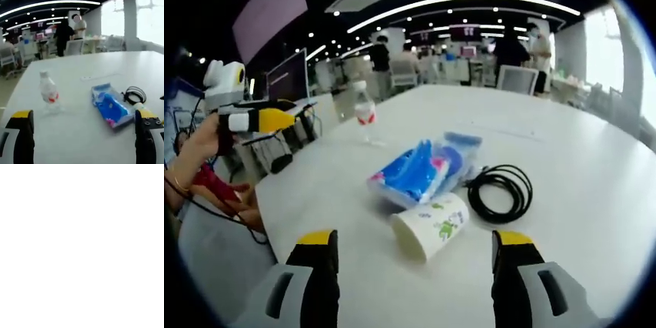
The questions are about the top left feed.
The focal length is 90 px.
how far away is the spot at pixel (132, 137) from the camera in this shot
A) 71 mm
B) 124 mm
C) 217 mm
C)
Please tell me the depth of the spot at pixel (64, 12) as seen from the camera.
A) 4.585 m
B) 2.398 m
A)
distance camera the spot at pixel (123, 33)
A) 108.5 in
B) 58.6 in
A)
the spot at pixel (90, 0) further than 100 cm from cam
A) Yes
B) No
A)
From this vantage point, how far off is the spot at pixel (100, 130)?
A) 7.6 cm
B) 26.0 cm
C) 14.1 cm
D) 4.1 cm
B)
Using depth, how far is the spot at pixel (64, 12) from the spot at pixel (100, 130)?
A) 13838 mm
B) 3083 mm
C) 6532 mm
C)
